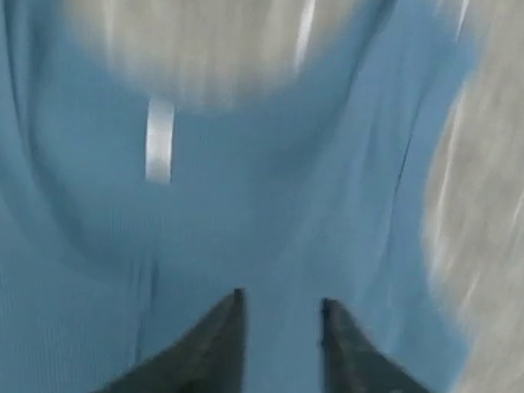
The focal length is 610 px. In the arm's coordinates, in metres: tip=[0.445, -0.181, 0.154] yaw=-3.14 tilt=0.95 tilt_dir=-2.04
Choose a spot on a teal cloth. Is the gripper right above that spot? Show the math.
Teal cloth: at (65, 265)
Spot straight below the gripper: (126, 258)
Error right in the picture: about -0.025 m
Error up in the picture: about -0.002 m
Picture right, in the arm's axes = (cos(yaw), sin(yaw)) = (cos(-3.14), sin(-3.14)) = (-1.000, -0.002)
Picture up, in the arm's axes = (-sin(yaw), cos(yaw)) = (0.002, -1.000)
Move = error right * picture right + error up * picture up = -0.025 * (-1.000, -0.002) + (-0.002) * (0.002, -1.000) = (0.025, 0.002) m
New position = tip + move = (0.445, -0.181) + (0.025, 0.002) = (0.470, -0.179) m
Distance to move = sqrt(0.025^2 + 0.002^2) = 0.025 m
Lined up (within 0.02 m)? 0.025 >= 0.02, so no
